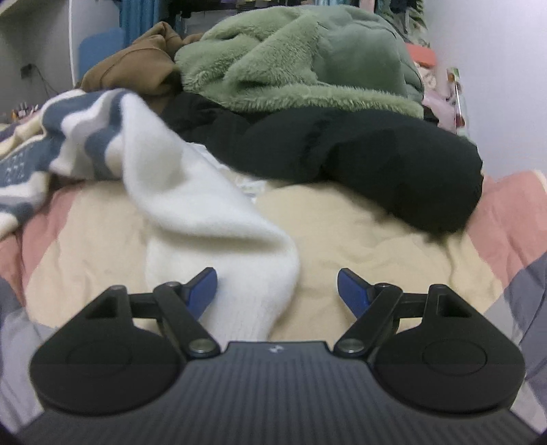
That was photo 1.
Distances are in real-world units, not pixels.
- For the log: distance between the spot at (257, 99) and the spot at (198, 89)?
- It comes to 11.3 cm.
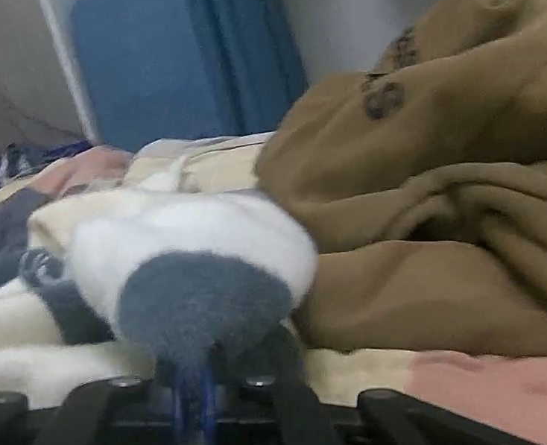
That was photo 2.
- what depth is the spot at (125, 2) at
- About 152.1 cm from the camera.
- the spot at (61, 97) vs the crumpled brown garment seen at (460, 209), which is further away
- The spot at (61, 97), it's more distant.
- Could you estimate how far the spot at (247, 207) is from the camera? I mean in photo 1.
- Its depth is about 17.8 cm.
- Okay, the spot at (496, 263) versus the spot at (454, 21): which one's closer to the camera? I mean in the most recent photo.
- Looks like the spot at (496, 263).
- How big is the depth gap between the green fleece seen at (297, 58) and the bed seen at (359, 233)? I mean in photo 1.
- Roughly 12.9 cm farther from the camera.
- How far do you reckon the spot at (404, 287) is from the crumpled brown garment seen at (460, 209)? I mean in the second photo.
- approx 8.3 cm
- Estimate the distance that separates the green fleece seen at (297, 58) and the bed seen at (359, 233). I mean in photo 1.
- Estimated: 28.7 cm.
